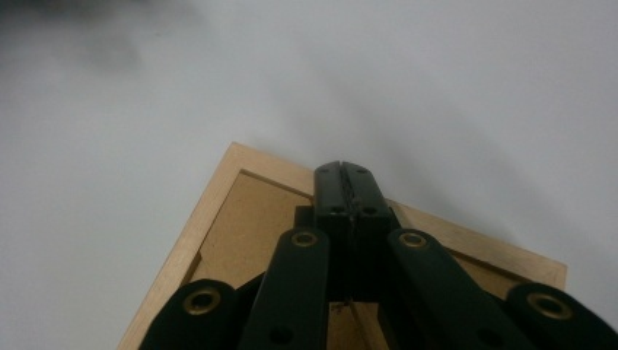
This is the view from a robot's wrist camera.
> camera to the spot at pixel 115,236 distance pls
140mm
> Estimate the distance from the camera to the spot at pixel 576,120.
147mm
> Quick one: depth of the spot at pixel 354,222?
80mm
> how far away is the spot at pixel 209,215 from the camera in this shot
137mm
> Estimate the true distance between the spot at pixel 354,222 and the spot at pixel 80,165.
145mm
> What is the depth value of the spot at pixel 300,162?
148mm
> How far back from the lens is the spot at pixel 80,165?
154mm
